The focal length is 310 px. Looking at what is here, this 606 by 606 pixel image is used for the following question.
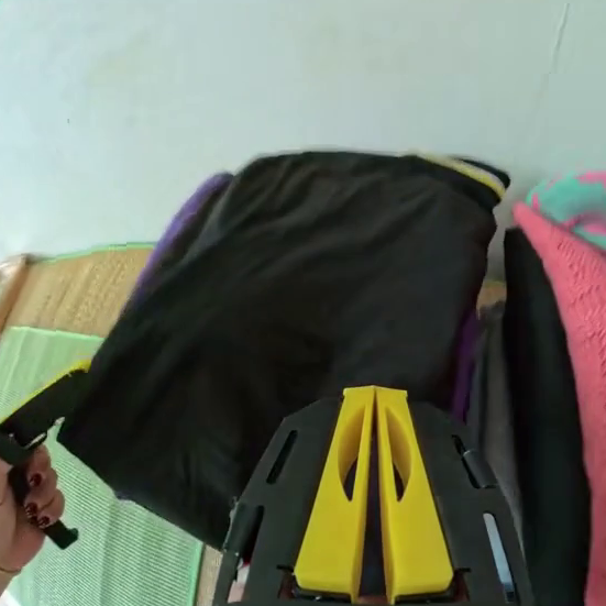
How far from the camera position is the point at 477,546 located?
0.044 metres

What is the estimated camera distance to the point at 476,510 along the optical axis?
0.173ft

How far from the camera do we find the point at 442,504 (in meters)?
0.057

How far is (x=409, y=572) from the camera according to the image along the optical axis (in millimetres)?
43

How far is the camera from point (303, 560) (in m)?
0.050

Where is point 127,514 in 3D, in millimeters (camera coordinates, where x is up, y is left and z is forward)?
(-431, 439, 550)

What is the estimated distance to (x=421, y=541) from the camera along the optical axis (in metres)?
0.049

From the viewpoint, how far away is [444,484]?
0.062 m

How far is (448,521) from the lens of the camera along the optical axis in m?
0.052

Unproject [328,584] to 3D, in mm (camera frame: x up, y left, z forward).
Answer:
(-55, -2, 44)

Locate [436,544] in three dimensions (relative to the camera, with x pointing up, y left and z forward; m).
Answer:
(-0.051, -0.027, 0.048)

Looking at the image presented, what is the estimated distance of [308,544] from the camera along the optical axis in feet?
0.176
